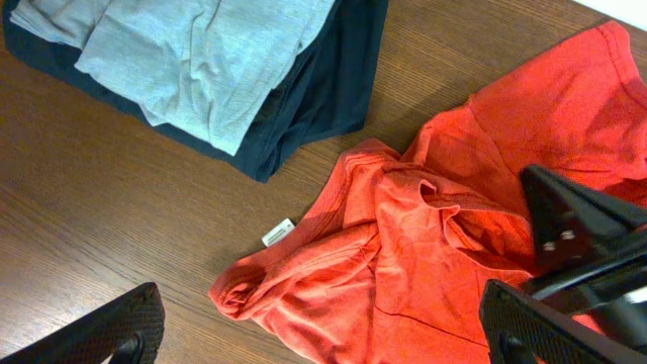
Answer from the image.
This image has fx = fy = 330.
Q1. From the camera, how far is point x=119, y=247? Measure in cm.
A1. around 32.2 centimetres

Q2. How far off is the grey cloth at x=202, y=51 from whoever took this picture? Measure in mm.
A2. around 237 millimetres

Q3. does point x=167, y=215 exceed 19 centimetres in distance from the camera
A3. yes

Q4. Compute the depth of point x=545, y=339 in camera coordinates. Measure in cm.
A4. around 6.8 centimetres

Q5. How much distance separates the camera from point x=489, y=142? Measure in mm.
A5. around 301 millimetres

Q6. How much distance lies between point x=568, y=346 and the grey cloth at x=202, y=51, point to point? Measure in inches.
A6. around 10.0 inches

